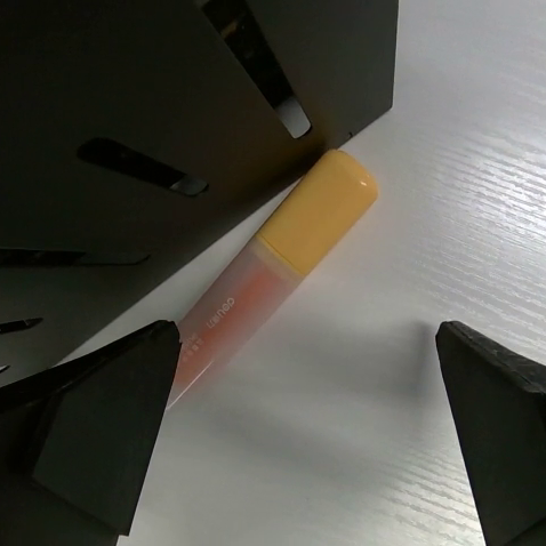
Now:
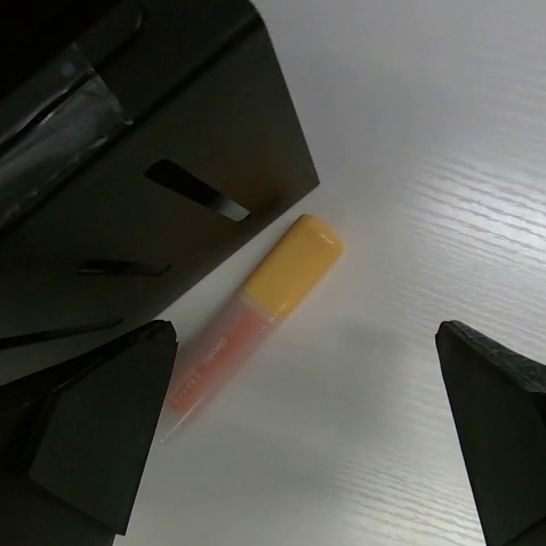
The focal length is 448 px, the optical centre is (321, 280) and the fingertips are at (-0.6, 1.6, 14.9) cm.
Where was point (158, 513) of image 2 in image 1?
[162, 498]
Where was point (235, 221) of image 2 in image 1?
[293, 137]
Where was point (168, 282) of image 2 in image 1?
[202, 229]
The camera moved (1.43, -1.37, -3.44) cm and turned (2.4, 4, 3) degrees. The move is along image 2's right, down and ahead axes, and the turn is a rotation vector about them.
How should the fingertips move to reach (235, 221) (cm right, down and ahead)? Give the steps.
In image 1: (293, 137)
Lens distortion: small
Corrected for the turn = (293, 137) rotated by (-2.4, -4, -3) degrees = (255, 159)
Shift in y = 159 − 221 = -62 px
Pixels from centre = 159 − 280 = -121 px
Depth = (focal length × move down − pixels from centre × move ahead) / shift = (448 × (-1.37) − (-121) × (-3.44)) / (-62) = (-613.76 − 416.24) / (-62) = -1030 / (-62) = 16.6 cm
Right of the camera = (x − centre x) × depth / focal length = (235 − 321) × 16.6 / 448 = -3.2 cm
Down from the camera = (y − centre y) × depth / focal length = (221 − 280) × 16.6 / 448 = -2.2 cm
From the fingertips = (right, down, depth) − fingertips = (-3.2, -2.2, 16.6) − (-0.6, 1.6, 14.9) = (-2.6, -3.8, 1.7) cm
Would the fingertips close on that exact spot? no
